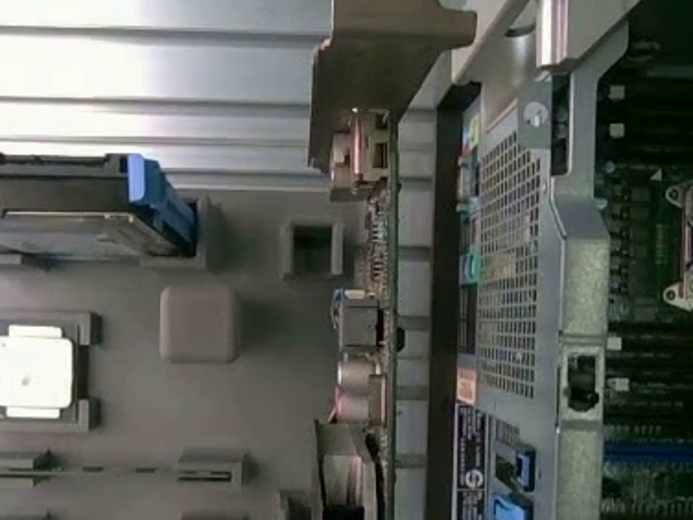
closer one (the surface at column 618, row 190, the surface at column 340, row 498):
the surface at column 340, row 498
which farther the surface at column 126, row 78 vs the gpu at column 347, row 498:
the surface at column 126, row 78
the surface at column 424, row 299 distance from lens:
42.1 cm
viewer distance to the surface at column 658, row 491:
40.1 cm
